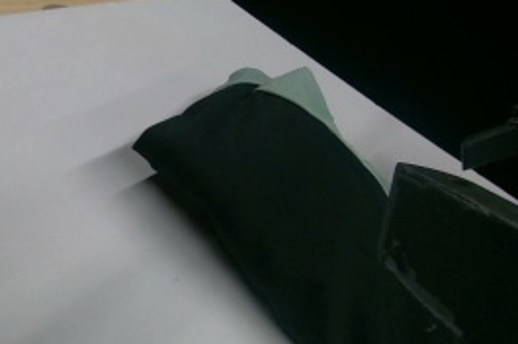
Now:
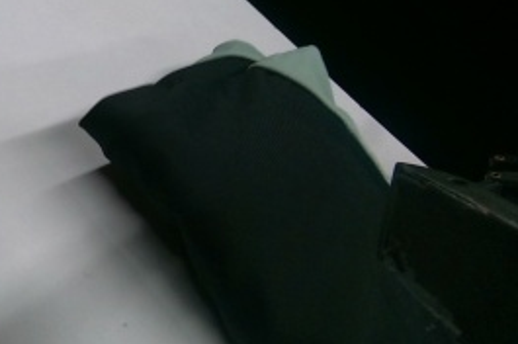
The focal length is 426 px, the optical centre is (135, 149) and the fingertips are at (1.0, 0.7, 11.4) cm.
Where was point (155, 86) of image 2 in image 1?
[182, 116]
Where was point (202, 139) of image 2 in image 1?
[217, 149]
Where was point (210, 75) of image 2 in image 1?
[223, 101]
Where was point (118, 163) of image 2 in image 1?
[162, 172]
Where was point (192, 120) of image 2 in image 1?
[210, 136]
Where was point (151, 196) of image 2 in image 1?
[186, 191]
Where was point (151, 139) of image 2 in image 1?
[182, 153]
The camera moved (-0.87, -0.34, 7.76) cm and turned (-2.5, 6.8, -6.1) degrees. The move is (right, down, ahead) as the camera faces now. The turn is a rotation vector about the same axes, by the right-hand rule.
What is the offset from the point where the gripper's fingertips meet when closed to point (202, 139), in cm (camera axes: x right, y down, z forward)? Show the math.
In image 1: (217, 149)
Lens distortion: small
Without the rotation = (217, 149) rotated by (2.5, -6.8, 6.1) degrees = (166, 136)
Parallax in x = 166 - 202 = -36 px
Pixels from centre = 166 - 135 = 31 px
Depth = (focal length · move right - pixels from centre · move ahead) / parallax = (426 · (-0.87) - 31 · 7.76) / (-36) = (-370.62 - 240.56) / (-36) = -611.18 / (-36) = 17.0 cm
Right of the camera = (x - centre x) · depth / focal length = (202 - 135) · 17.0 / 426 = 2.7 cm
Down from the camera = (y - centre y) · depth / focal length = (139 - 149) · 17.0 / 426 = -0.4 cm
Offset = (right, down, depth) - fingertips = (2.7, -0.4, 17.0) - (1.0, 0.7, 11.4) = (1.7, -1.1, 5.6) cm
If I closed now, would that point be between the fingertips? no
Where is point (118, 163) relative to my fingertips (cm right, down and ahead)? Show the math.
In image 1: (162, 172)
Lens distortion: small, but the shift is too small to rely on once the turn is undone
Depth ≈ 16.8 cm
Right of the camera = (x - centre x) · depth / focal length = (118 - 135) · 16.8 / 426 = -0.7 cm
Down from the camera = (y - centre y) · depth / focal length = (163 - 149) · 16.8 / 426 = 0.6 cm
Offset = (right, down, depth) - fingertips = (-0.7, 0.6, 16.8) - (1.0, 0.7, 11.4) = (-1.7, -0.1, 5.4) cm
If I closed now, would that point be between the fingertips? no
